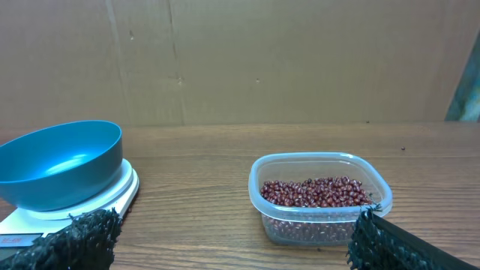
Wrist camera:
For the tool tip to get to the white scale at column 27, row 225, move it 0.27m to the left, 0.17m down and 0.16m forward.
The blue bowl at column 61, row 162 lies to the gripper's left.
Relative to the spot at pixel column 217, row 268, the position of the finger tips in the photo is higher.
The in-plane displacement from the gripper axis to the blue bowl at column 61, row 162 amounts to 0.29m to the left and 0.14m down.
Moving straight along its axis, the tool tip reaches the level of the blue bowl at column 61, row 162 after 0.27m.
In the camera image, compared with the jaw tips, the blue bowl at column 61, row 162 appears higher.
